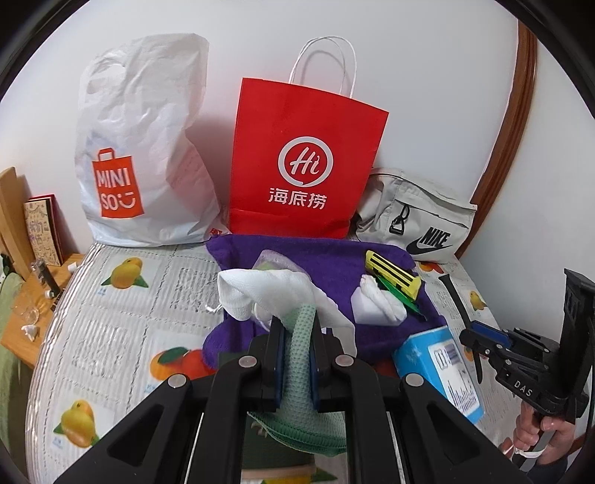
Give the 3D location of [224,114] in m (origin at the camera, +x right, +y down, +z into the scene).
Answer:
(-0.131, -0.273, 0.355)

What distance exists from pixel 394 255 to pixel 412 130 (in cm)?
30.2

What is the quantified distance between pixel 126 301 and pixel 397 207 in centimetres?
49.9

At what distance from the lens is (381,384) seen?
0.069 m

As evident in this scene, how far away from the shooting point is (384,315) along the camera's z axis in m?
0.305

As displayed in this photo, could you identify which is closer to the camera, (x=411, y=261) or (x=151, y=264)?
(x=151, y=264)

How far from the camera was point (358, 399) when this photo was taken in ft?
0.186

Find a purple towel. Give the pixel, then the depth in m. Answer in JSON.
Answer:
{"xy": [324, 264], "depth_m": 0.395}

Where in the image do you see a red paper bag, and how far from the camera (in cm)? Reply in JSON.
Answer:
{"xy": [301, 164], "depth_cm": 33.1}

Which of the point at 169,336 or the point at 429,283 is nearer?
the point at 169,336

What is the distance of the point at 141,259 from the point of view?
1.016ft

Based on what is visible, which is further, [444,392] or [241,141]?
[241,141]

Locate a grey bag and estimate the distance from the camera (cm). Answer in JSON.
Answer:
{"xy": [417, 220], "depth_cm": 41.3}

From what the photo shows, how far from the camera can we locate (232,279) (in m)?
0.127

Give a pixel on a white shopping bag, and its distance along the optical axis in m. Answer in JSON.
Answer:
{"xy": [138, 156], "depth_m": 0.208}

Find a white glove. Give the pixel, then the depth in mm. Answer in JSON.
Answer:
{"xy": [268, 294], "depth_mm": 126}

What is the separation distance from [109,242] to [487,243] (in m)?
0.983

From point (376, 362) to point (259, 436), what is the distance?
192 millimetres

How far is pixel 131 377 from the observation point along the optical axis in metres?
0.186

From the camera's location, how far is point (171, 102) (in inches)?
7.61

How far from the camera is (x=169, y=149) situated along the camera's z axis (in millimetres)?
222

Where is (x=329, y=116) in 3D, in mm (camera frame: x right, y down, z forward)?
(52, -207, 283)
